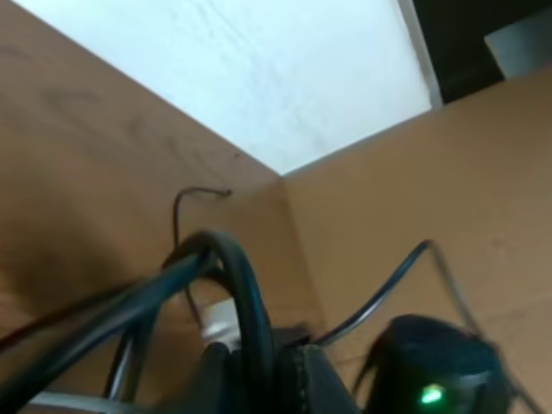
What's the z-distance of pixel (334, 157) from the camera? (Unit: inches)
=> roughly 44.9 in
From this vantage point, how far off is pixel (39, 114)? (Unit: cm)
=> roughly 50.2 cm
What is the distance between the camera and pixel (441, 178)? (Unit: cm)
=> roughly 104.3 cm
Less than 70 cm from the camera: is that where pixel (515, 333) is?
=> no
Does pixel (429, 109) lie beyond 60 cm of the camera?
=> yes
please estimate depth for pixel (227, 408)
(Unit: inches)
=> roughly 2.8 in
